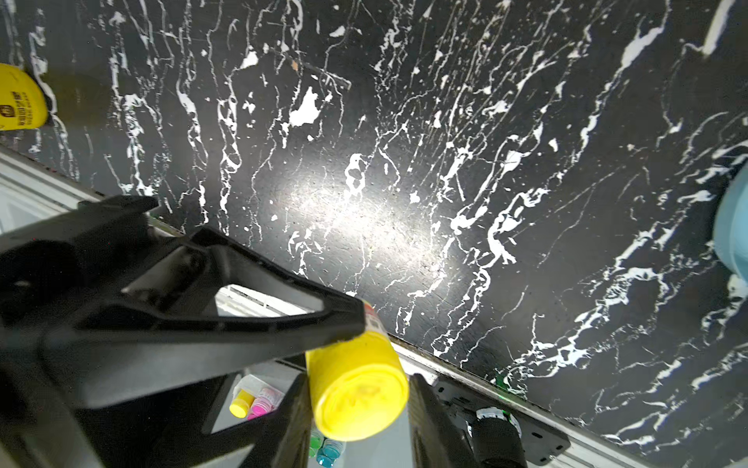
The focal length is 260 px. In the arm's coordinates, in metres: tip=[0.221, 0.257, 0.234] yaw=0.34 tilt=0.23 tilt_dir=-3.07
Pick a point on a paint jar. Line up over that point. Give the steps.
Paint jar: at (354, 371)
Where the gripper would land: (364, 387)
Error right in the picture ≈ -0.002 m
Error up in the picture ≈ 0.016 m
Picture right, in the arm's axes = (cos(yaw), sin(yaw)) = (cos(0.34), sin(0.34)) = (0.943, 0.333)
Picture up, in the arm's axes = (-sin(yaw), cos(yaw)) = (-0.333, 0.943)
Move = error right * picture right + error up * picture up = -0.002 * (0.943, 0.333) + 0.016 * (-0.333, 0.943) = (-0.007, 0.014) m
Target = tip + move = (0.221, 0.257) + (-0.007, 0.014) = (0.214, 0.271) m
Distance to move = sqrt((-0.007)^2 + 0.014^2) = 0.016 m
Lined up already (within 0.02 m)? 0.016 < 0.02, so yes
